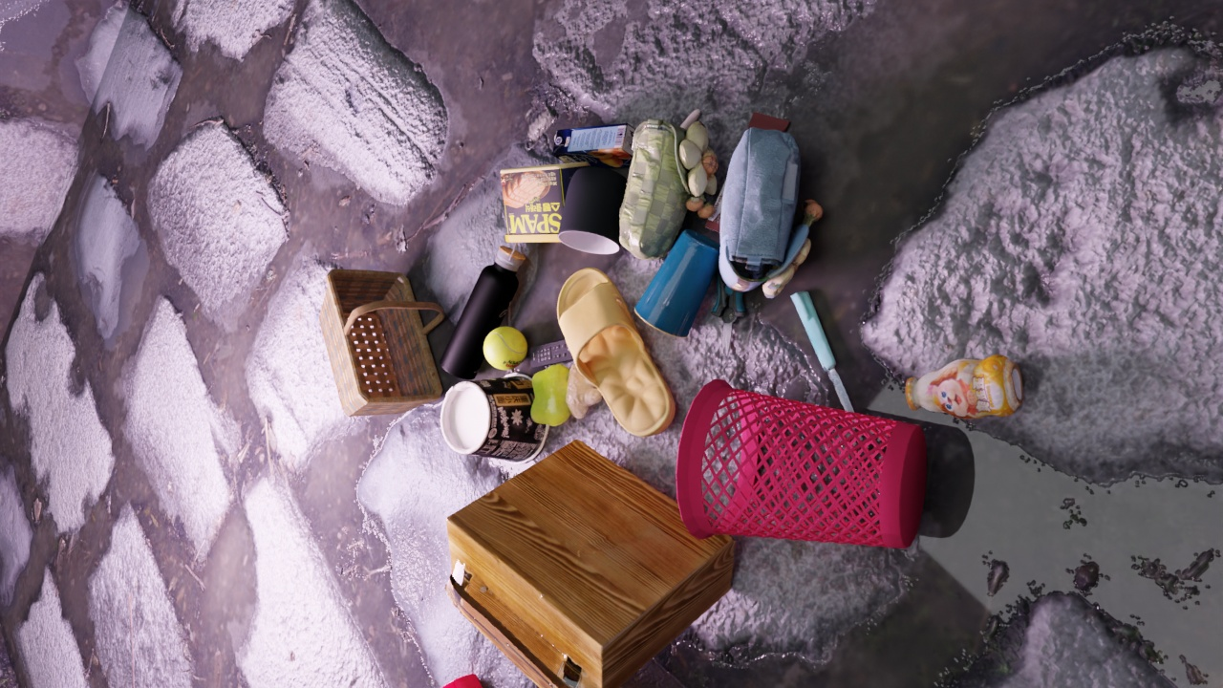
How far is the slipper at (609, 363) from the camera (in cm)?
117.7
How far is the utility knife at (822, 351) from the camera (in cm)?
102.3
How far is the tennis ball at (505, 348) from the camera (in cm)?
131.4
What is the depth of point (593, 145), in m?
1.214
